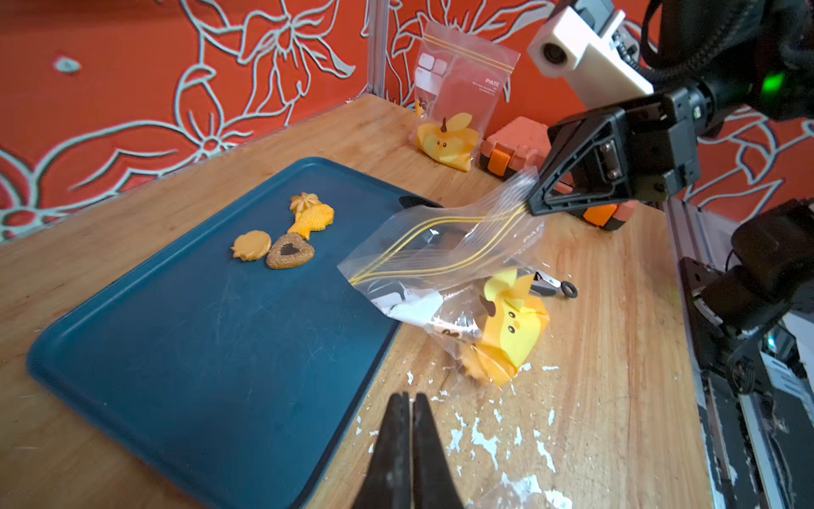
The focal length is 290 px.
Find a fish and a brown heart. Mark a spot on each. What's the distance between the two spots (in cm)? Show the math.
Fish: pixel (315, 218), depth ≈ 37.3 cm
Brown heart: pixel (292, 251), depth ≈ 33.6 cm
Gap in the image plane ≈ 4.3 cm
Depth gap = 37.3 − 33.6 = 3.7 cm
Straight-line distance = √(gap in the image plane² + depth gap²) = √(4.3² + 3.7²) = 5.7 cm
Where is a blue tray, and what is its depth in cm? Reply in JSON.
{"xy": [218, 359], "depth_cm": 25.5}
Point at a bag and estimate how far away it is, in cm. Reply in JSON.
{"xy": [464, 68], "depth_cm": 46.8}
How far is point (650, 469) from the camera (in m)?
0.250
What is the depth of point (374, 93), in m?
0.804
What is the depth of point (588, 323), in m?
0.347
